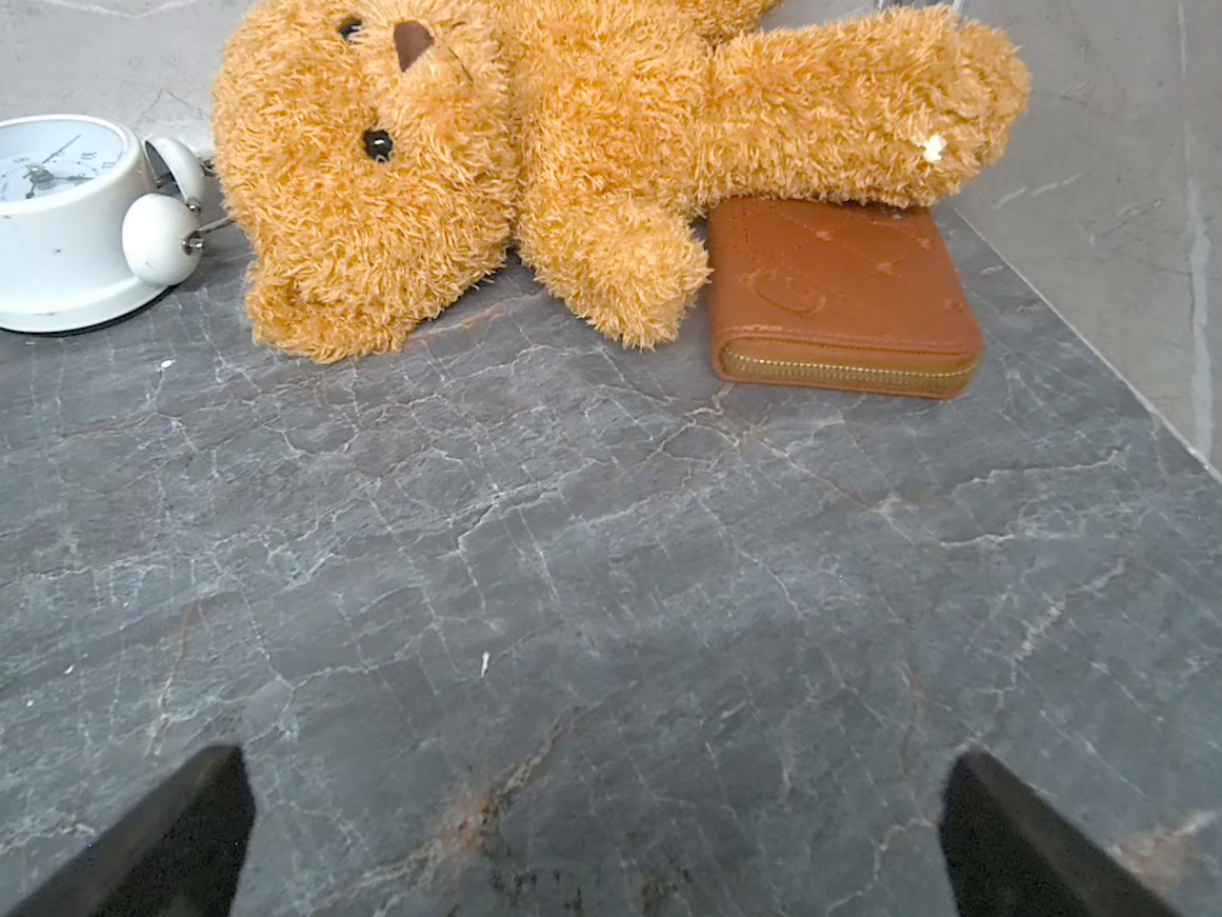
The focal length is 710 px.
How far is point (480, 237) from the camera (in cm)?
27.9
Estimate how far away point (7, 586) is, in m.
0.21
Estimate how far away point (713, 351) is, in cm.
27.6
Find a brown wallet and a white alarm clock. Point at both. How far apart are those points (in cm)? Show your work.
Brown wallet: at (842, 309), depth ≈ 27.6 cm
White alarm clock: at (56, 221), depth ≈ 25.8 cm
Gap across the image ≈ 29.3 cm
Depth gap = 27.6 - 25.8 = 1.8 cm
Distance = sqrt(gap across the image^2 + depth gap^2) = sqrt(29.3^2 + 1.8^2) = 29.4 cm
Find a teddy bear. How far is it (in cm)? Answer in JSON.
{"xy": [448, 116], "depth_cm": 24.8}
